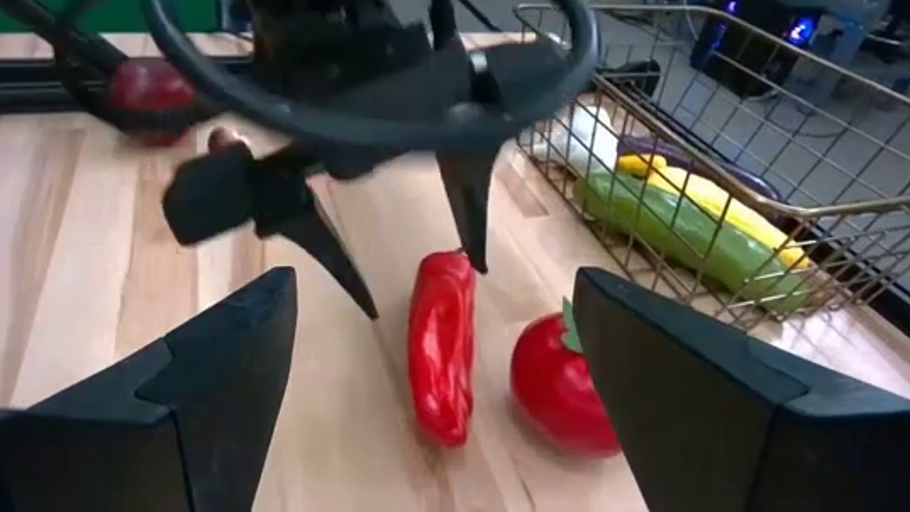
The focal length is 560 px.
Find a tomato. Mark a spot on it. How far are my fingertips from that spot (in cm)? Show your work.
Where the fingertips would meet: pixel (449, 296), depth ~ 10.9 cm
Tomato: pixel (553, 385), depth ~ 24.6 cm
Forward = object depth - fingertip depth = 24.6 - 10.9 = 13.7 cm
Right of the fingertips ~ 6.0 cm
Down from the fingertips ~ 6.3 cm
Distance = sqrt(forward**2 + right**2 + down**2) = sqrt(13.7**2 + 6.0**2 + 6.3**2) = 16.2 cm
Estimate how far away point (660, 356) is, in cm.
8.3
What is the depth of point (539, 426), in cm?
25.6
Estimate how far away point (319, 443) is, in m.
0.27
